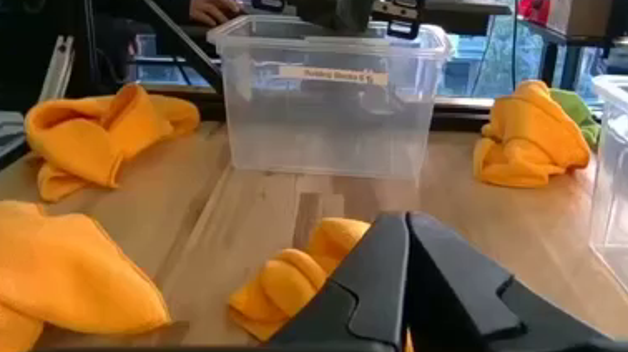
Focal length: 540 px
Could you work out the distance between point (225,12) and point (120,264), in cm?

84.7 cm.

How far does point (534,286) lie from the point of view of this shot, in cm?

41.4 cm.

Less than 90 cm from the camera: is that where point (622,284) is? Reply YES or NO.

YES.

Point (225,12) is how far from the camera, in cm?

111.5 cm.

